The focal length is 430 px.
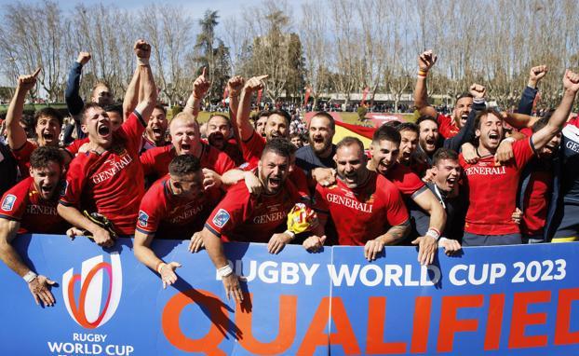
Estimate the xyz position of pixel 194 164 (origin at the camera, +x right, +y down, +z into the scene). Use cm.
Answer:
(-82, -12, 369)

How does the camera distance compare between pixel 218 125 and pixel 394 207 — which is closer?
pixel 394 207

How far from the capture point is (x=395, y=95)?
6059 centimetres

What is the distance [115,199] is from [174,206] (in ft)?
2.04

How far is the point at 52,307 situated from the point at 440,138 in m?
5.14

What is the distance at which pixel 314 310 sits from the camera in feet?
12.3

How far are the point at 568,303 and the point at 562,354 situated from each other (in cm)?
48

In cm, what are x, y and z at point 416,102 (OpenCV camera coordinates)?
(183, -110, 617)

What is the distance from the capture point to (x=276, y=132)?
552cm

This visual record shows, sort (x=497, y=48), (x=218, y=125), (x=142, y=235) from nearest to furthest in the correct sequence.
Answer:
(x=142, y=235), (x=218, y=125), (x=497, y=48)

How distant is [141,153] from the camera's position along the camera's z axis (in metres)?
5.06

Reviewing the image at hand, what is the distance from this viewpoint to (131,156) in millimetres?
4230

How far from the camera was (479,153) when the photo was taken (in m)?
4.43

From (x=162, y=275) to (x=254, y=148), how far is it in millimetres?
1885

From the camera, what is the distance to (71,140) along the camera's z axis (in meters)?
6.87

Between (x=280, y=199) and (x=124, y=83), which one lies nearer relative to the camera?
(x=280, y=199)

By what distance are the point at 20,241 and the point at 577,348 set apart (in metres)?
5.20

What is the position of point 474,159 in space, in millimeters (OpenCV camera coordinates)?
(1876, -184, 4340)

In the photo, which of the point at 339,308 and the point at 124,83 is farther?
the point at 124,83

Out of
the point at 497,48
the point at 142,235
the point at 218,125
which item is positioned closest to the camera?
the point at 142,235

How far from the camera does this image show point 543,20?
153ft

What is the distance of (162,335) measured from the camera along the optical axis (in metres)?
3.85

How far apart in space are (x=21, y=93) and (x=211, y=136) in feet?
6.86
